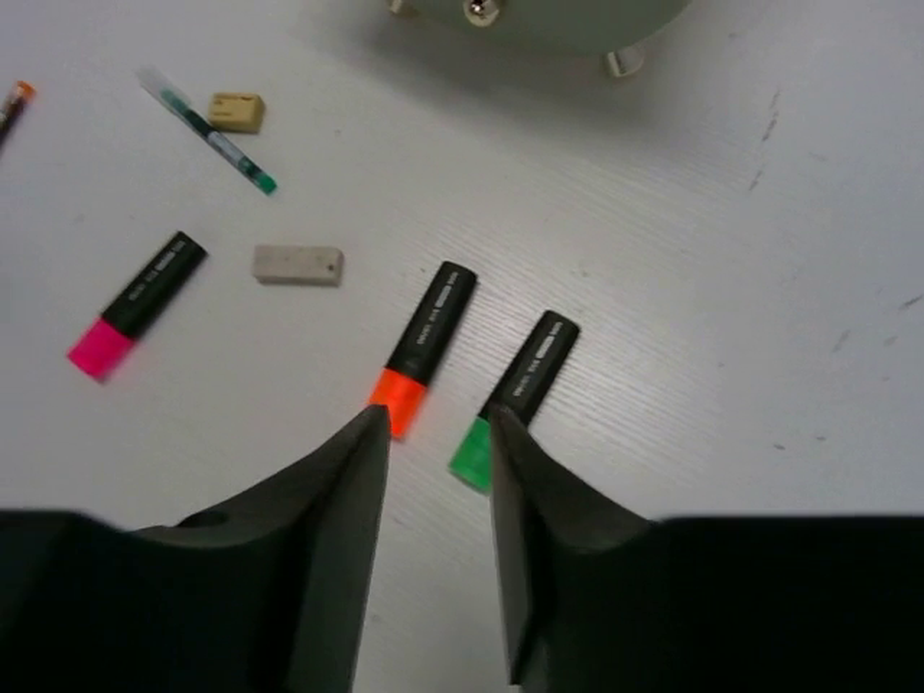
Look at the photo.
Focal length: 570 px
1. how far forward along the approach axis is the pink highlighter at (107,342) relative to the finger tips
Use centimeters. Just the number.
14.2
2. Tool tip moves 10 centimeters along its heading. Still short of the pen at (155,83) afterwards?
Yes
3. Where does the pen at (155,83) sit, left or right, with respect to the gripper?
left
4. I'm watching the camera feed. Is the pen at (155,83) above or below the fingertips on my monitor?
Above
